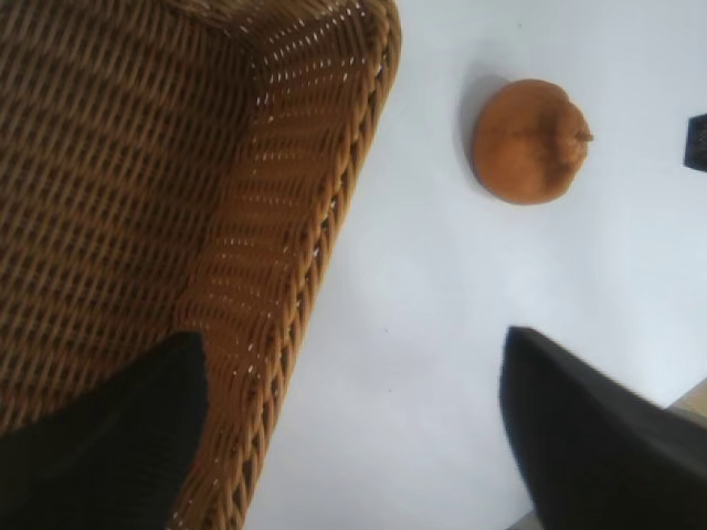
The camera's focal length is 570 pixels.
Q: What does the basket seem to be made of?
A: It seems to be made of woven brown wicker or a wicker-like material.
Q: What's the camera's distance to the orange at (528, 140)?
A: Approx. 38.4 centimetres
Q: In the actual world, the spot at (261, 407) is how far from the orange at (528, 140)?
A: Approx. 25.4 centimetres
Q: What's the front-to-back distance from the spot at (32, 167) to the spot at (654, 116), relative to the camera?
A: Approx. 26.4 centimetres
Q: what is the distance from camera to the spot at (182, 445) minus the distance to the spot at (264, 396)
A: Approx. -12.8 centimetres
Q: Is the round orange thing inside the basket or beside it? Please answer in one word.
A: Beside
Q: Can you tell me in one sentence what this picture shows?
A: A brown woven basket sits on a white surface beside a round orange fruit-like object, with dark gripper fingers at the bottom edge of the view.
